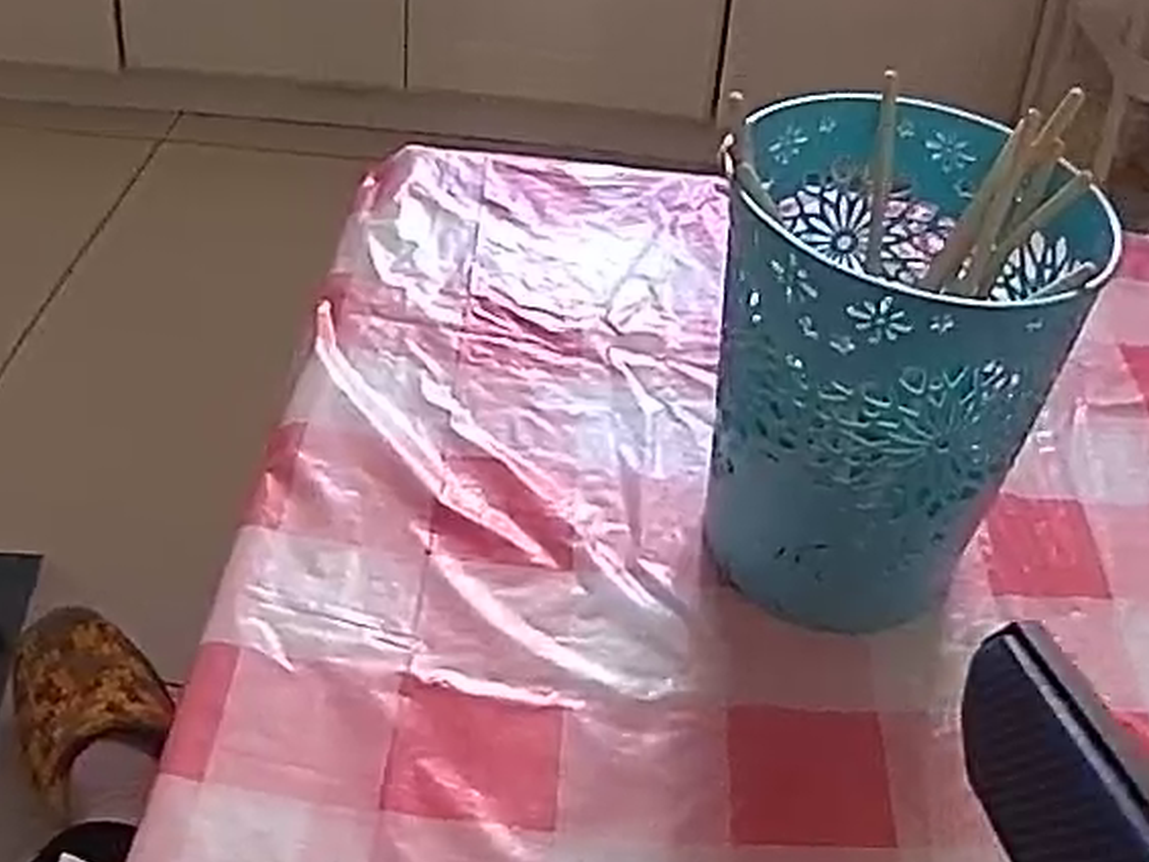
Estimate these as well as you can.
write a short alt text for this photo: a teal basket with a cut-out flower pattern and thin sticks inside stands on a checkered tablecloth.
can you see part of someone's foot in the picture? yes, a foot in a patterned slipper is visible at the lower left.
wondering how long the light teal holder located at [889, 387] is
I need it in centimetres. 19.1 cm.
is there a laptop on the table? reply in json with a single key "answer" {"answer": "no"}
